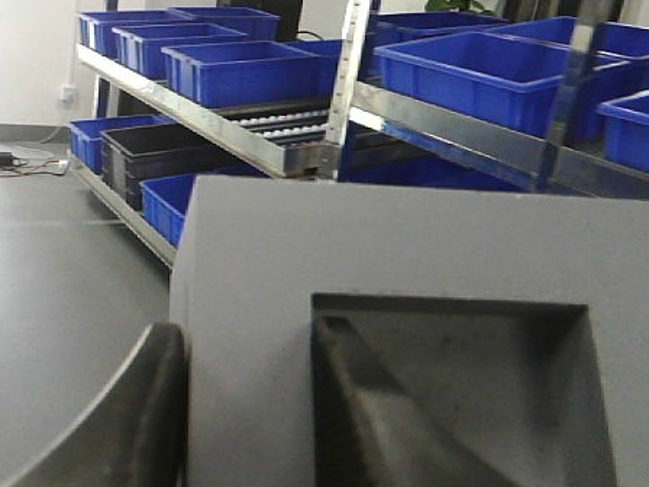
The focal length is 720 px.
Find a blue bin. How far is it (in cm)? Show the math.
Pixel: (249, 71)
Edge pixels: (168, 78), (314, 70)
Span in pixels = √((314 - 168)² + (78 - 70)²) = 146 px
Real span ≈ 51.6 cm
Distance = focal length · real span / span in pixels = 720 · 51.6 / 146 = 254.5 cm
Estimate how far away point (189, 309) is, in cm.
11.0
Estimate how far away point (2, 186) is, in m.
3.562
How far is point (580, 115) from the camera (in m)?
1.360
